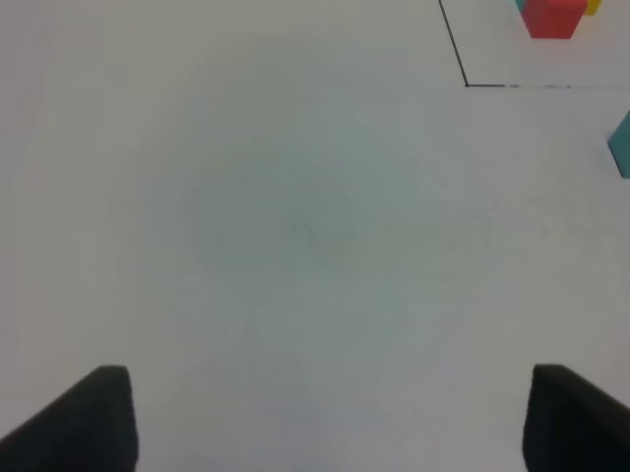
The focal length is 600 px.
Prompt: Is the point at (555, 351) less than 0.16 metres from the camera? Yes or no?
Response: no

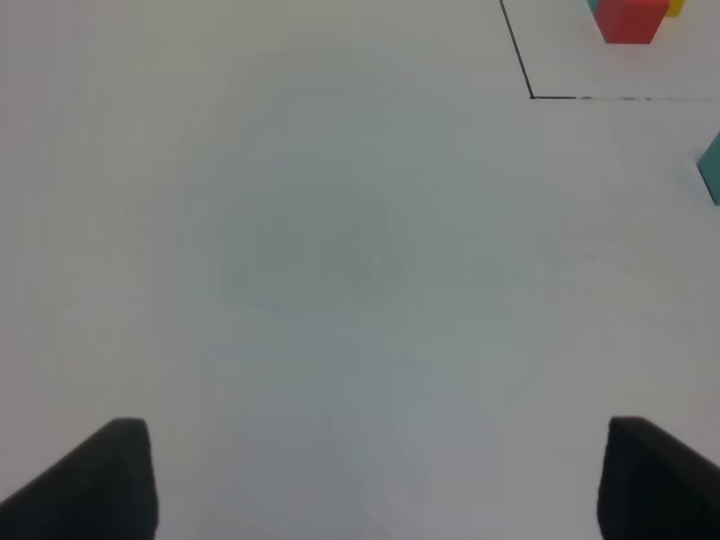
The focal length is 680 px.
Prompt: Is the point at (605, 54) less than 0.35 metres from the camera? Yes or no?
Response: no

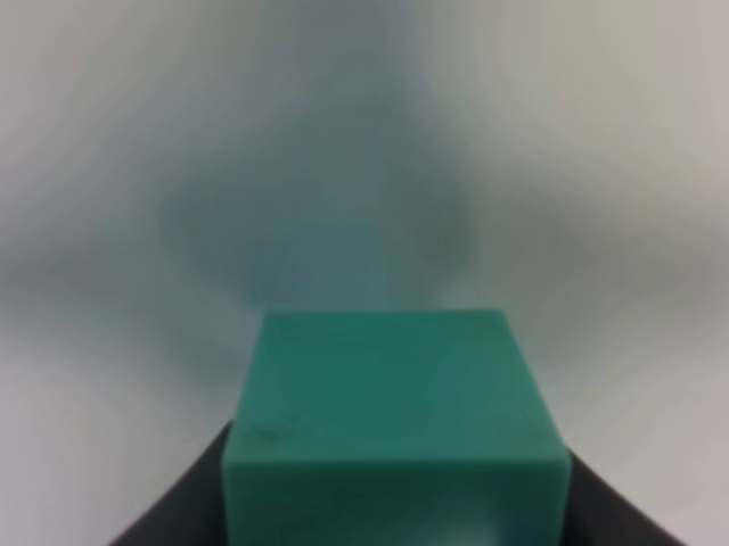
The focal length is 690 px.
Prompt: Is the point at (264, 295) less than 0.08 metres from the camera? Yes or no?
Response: no

